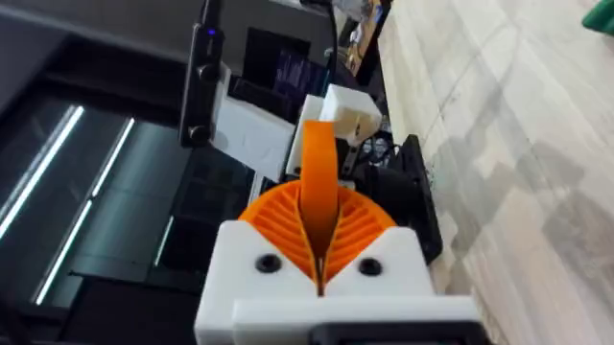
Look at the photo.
depth at the spot at x=151, y=325 ... 156.3 cm
viewer distance to the spot at x=306, y=284 ... 12.8 cm
the spot at x=569, y=299 depth (from camera) ... 23.3 cm
estimated depth of the spot at x=213, y=70 ... 33.2 cm
distance from the spot at x=151, y=325 to the spot at x=569, y=299 ... 171.3 cm
distance from camera to the spot at x=494, y=71 ... 37.2 cm
point-to-point distance the spot at x=494, y=71–the spot at x=306, y=284 ... 34.5 cm
the spot at x=452, y=80 distance to camera ... 45.7 cm
